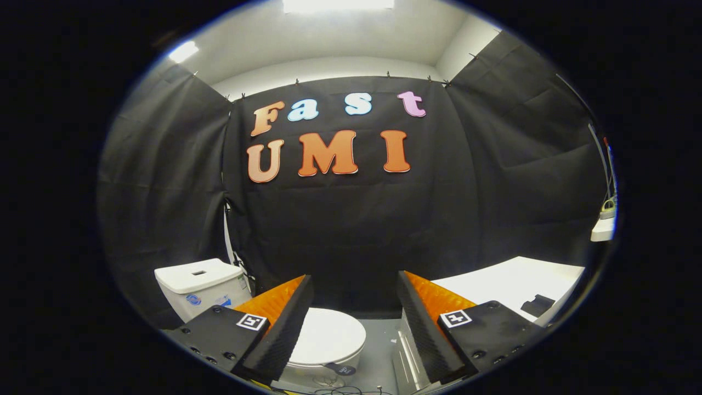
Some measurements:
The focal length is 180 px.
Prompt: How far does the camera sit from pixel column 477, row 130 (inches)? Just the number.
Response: 38.3

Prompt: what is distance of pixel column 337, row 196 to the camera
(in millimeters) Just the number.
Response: 1143

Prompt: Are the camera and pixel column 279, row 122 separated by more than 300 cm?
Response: no

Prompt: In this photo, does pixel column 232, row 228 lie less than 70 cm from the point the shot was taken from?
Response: no

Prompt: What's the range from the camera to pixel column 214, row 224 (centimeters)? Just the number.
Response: 113.7

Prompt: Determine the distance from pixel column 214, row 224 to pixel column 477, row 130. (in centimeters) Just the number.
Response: 228.6

